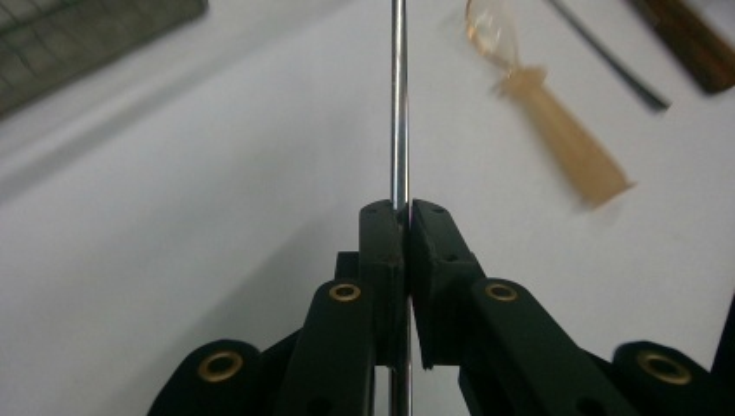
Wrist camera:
### From this vantage point, how far off is the spot at pixel (418,201) in millimeters?
I'd say 100 mm.

### Straight-line distance, the spot at pixel (285,96) to the spot at pixel (683,65) in millimeters?
246 mm or so.

### Is the spot at pixel (273,221) more remote from the camera than the spot at pixel (683,65)?
no

### What's the extra depth of the spot at pixel (269,25) beyond the spot at pixel (468,356) in millimeters?
The gap is 117 mm.

### The spot at pixel (285,96) vs the spot at pixel (104,177): is the first one nearer the camera?
no

